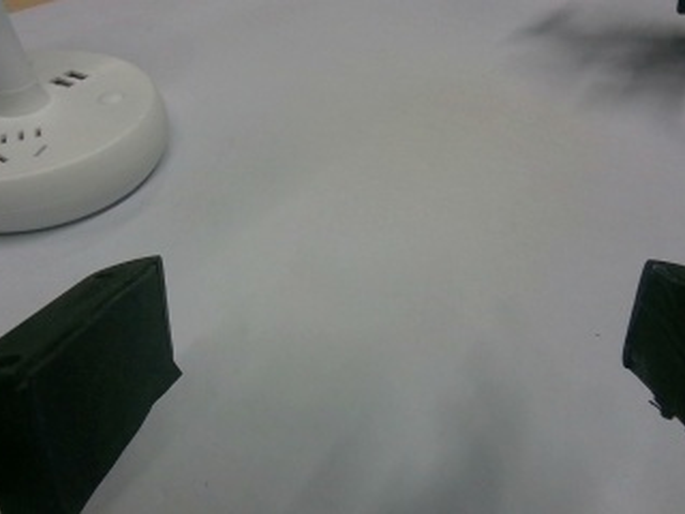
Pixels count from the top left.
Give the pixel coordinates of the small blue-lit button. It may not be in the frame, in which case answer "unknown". unknown
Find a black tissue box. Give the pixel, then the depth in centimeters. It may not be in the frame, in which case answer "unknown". unknown
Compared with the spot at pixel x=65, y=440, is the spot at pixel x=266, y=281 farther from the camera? yes
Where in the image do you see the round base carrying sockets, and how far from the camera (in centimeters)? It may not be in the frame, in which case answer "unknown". x=28, y=138, 19.4 centimetres
